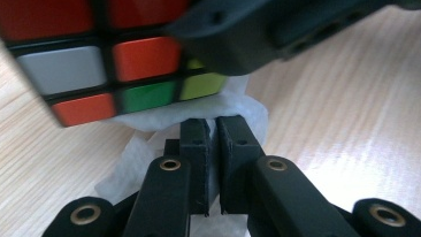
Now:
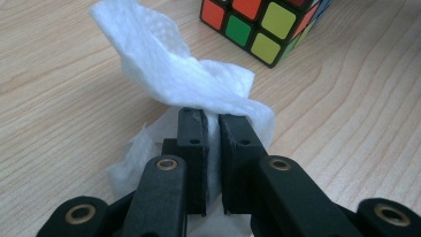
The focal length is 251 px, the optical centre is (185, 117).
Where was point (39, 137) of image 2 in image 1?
out of view
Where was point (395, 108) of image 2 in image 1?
[304, 114]
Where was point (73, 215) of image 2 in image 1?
on the gripper
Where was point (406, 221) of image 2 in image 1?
on the gripper
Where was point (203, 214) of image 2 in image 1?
on the gripper
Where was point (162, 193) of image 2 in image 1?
on the gripper
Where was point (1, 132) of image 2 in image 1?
out of view
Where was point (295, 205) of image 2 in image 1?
on the gripper
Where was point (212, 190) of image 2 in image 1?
moved
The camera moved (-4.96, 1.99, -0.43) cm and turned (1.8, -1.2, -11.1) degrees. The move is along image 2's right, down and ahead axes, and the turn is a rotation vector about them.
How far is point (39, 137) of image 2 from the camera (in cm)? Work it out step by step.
In image 1: out of view, so can't triangulate
Depth by eye: about 11.1 cm
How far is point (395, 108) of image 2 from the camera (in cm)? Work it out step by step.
In image 1: (304, 114)
Lens distortion: small
Corrected for the turn = (304, 114) rotated by (-1.8, 1.2, 11.1) degrees = (308, 146)
Disparity in x = 308 - 395 = -87 px
Pixels from centre = 308 - 185 = 123 px
Depth = (focal length * move right - pixels from centre * move ahead) / disparity = (251 * (-4.96) - 123 * (-0.43)) / (-87) = (-1244.96 - (-52.89)) / (-87) = -1192.07 / (-87) = 13.7 cm
